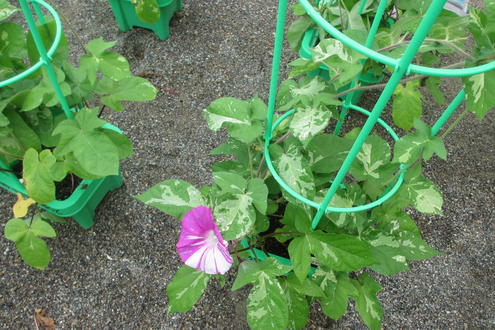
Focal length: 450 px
- Quick check: how far is the green leaf at 265,298 from the flower petal at 202,242? A rough figure will do. Use a full sentence.
- The direct distance between the green leaf at 265,298 and the flower petal at 202,242 works out to 95 millimeters.
- So how far is the spot at 425,266 from the spot at 493,290? A rough figure will do. Use a full sentence.
- Measured point to point, the spot at 425,266 and the spot at 493,290 are 121 millimeters apart.
- farther from camera: the spot at 5,71 or the flower petal at 202,242? Use a full sentence.
- Seen from the camera, of the spot at 5,71 and the flower petal at 202,242 the further one is the spot at 5,71.
- Which is at less depth: the green leaf at 265,298 or the spot at 493,290? Use a full sentence.
- Weighing the green leaf at 265,298 against the spot at 493,290 for camera distance, the nearer is the green leaf at 265,298.
- the depth at the spot at 468,232? A rough figure will do. Use a full sentence.
- The spot at 468,232 sits 845 millimeters from the camera.
- Work out how far the spot at 425,266 is from the camera's viewpoint. A rough figure will do. Use a full sentence.
- In camera coordinates, the spot at 425,266 has a depth of 806 millimeters.
